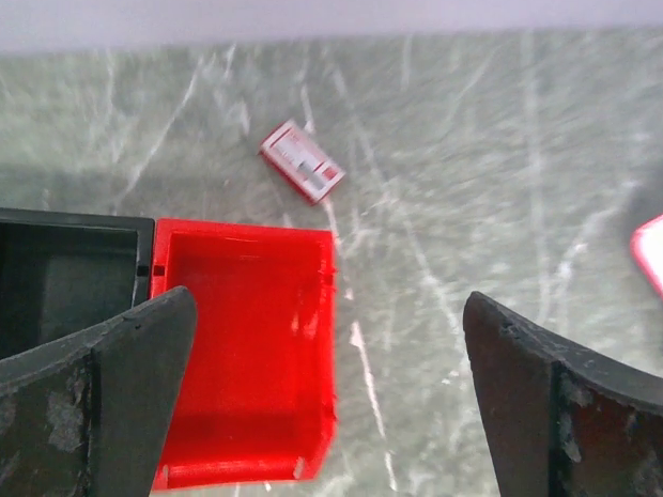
Question: Someone sees this photo reflected in a mirror. Which half, right or left, should they look at to find the part of the black plastic bin at [36, 273]? Format: JSON
Answer: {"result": "right"}

Question: If this image were displayed normally, would the part of the black plastic bin at [36, 273] show up on the left or right half? Format: JSON
Answer: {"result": "left"}

